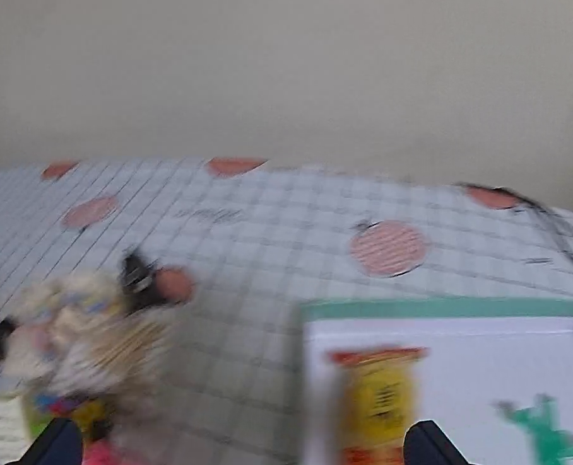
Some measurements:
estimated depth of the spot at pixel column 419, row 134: 42 cm
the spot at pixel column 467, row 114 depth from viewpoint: 39 cm
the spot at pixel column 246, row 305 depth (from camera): 28 cm
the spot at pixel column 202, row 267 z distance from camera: 31 cm
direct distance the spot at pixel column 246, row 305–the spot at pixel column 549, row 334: 23 cm
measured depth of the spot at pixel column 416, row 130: 42 cm
